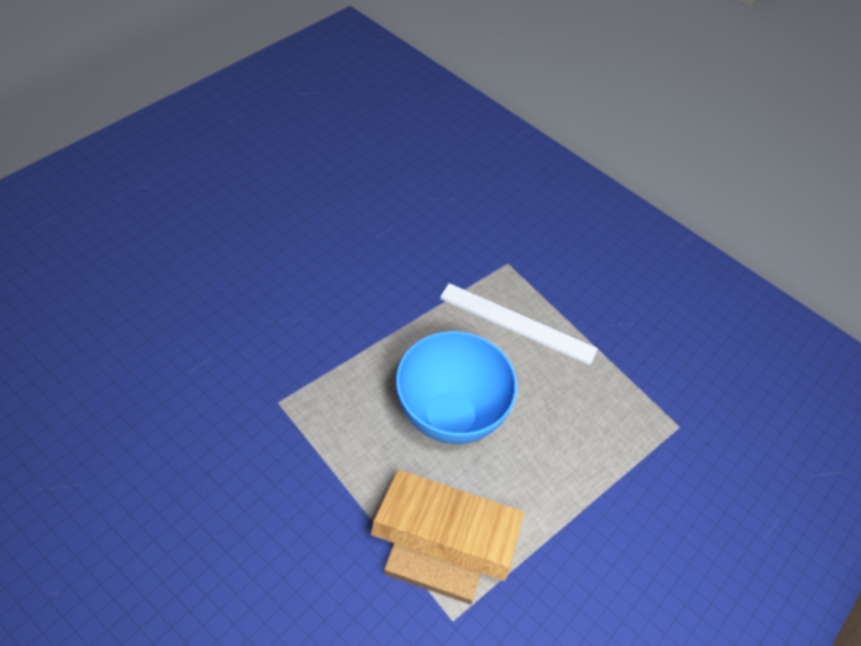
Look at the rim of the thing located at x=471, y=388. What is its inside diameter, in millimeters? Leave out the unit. 143
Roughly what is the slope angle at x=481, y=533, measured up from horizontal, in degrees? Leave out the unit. 19
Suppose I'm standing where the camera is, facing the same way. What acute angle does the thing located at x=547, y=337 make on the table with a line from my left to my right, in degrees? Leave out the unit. 26
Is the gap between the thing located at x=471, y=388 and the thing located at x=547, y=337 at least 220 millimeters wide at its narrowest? no
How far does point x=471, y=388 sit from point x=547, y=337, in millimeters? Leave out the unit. 145
